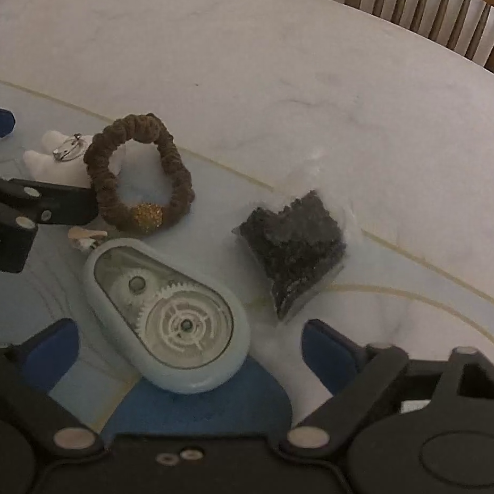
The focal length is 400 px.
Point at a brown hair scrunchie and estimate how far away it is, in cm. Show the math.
Location: (143, 218)
Edge pixels: (119, 119), (157, 229)
Apparent size = sqrt((157 - 119)**2 + (229 - 119)**2) = 116 px
Real size ~ 5.7 cm
Distance from the camera = focal length * real size / apparent size = 400 * 5.7 / 116 = 19.7 cm
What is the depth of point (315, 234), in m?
0.168
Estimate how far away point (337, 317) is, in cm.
17.4
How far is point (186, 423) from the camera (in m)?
0.148
